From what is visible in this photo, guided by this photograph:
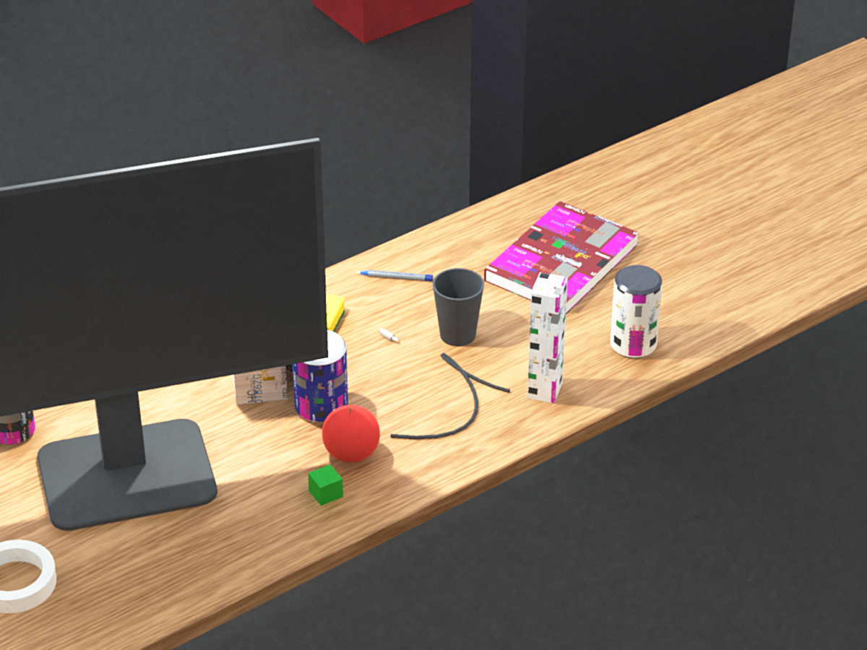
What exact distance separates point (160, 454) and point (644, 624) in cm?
122.5

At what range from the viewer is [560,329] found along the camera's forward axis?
300.9 cm

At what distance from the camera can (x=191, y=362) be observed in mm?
2865

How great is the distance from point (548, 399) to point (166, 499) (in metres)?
0.545

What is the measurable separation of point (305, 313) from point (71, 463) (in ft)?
1.267

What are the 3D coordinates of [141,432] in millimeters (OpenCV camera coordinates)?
(-384, 142, 2928)

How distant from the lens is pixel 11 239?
105.15 inches

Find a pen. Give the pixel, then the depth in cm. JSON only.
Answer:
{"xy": [397, 275], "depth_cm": 328.2}

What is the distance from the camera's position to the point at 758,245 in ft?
10.995

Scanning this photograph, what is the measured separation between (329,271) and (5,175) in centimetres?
183.4

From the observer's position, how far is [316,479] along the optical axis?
2.906 meters

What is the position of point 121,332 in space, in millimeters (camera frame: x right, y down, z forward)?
(-393, 10, 2803)

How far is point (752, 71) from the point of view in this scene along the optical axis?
4.365 meters

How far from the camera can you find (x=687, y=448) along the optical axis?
4.247 metres

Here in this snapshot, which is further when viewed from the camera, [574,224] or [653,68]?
[653,68]

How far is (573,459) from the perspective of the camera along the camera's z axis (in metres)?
4.223

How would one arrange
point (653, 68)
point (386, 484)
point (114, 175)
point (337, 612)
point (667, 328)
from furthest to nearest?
point (653, 68) > point (337, 612) > point (667, 328) > point (386, 484) > point (114, 175)

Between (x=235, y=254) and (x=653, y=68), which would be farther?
(x=653, y=68)
